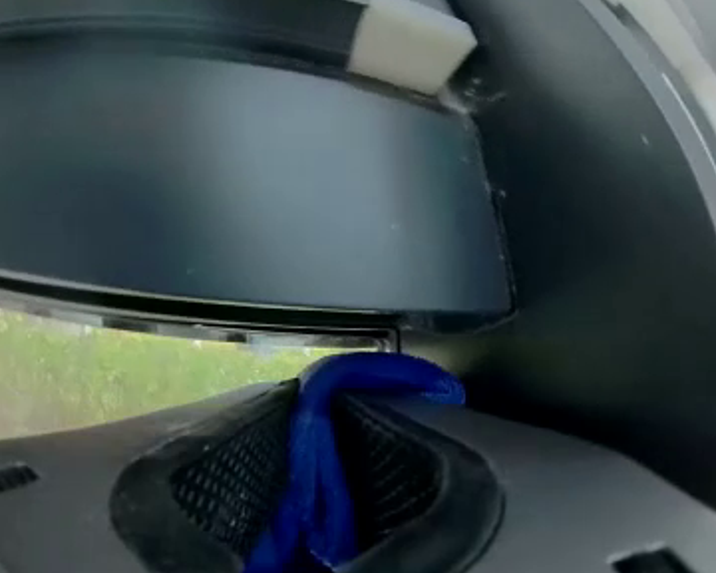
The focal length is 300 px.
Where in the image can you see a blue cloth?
[299, 522]

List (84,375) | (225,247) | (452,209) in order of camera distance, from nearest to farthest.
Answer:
(225,247) < (452,209) < (84,375)

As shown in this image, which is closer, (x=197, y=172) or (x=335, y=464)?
(x=197, y=172)

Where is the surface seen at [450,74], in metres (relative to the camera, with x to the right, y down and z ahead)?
(0.034, -0.071, 0.086)

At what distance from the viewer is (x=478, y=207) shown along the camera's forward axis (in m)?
0.08

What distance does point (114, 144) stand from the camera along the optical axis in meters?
0.05

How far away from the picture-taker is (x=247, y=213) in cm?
5.9

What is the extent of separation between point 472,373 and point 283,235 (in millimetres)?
76

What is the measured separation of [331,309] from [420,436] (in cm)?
4.1

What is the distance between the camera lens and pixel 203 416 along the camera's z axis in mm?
75

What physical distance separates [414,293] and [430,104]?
0.208 ft

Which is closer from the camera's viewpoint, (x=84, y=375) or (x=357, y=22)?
(x=357, y=22)

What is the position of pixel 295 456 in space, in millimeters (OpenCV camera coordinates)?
(-21, 62, 102)

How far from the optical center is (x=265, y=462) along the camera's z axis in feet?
0.29

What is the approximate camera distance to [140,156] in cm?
5.3

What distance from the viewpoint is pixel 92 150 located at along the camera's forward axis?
1.91 inches

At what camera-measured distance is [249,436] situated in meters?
0.08

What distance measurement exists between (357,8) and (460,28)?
0.123 feet
